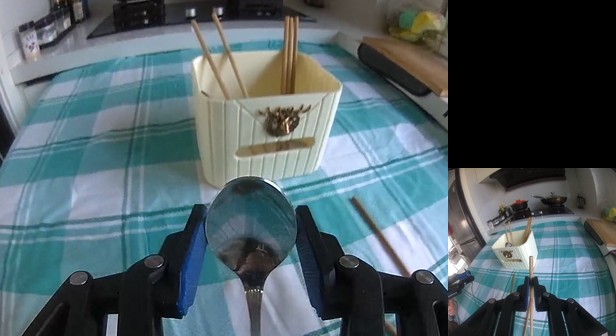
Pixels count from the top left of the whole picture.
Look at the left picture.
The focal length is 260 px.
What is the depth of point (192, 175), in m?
0.328
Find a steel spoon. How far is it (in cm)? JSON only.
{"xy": [252, 237], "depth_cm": 10.1}
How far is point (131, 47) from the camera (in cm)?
60.0
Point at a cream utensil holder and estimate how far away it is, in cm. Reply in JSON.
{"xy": [265, 129], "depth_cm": 26.7}
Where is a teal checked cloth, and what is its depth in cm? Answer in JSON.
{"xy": [84, 162], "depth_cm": 32.9}
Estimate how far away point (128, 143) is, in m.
0.365
